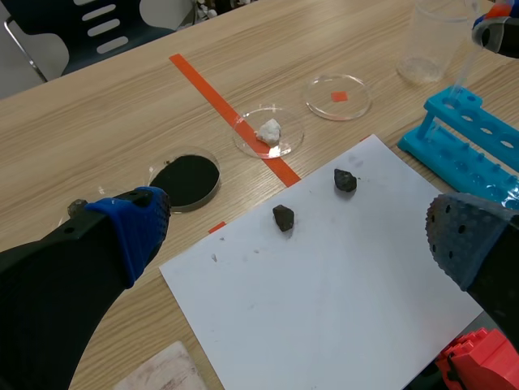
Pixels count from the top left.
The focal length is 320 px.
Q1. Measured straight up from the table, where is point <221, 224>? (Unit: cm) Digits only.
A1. 0.0

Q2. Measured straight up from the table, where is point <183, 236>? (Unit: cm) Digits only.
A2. 0.0

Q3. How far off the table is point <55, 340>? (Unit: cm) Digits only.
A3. 22.3

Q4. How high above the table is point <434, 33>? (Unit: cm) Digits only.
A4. 7.3

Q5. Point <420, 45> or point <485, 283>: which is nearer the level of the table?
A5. point <420, 45>

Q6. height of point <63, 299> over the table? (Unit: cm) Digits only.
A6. 22.7

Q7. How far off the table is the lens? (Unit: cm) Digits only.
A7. 29.7

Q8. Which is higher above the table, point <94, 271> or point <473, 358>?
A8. point <94, 271>

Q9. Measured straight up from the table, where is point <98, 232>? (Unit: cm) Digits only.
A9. 22.6

